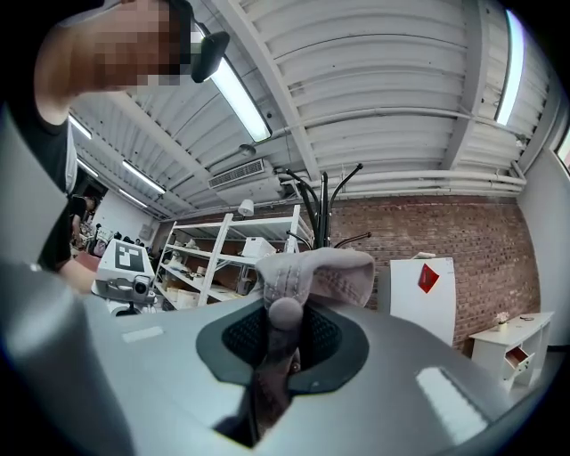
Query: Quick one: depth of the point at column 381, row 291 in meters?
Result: 0.98
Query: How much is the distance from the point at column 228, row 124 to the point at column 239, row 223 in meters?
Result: 1.27
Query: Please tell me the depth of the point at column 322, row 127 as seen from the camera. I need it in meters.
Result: 1.29
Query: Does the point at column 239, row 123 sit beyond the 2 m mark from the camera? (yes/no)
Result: no
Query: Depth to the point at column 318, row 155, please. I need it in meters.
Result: 1.65
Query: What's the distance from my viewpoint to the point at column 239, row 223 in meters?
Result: 1.53
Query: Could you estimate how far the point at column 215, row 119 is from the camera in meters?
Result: 1.31
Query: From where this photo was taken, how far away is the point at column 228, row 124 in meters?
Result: 1.37
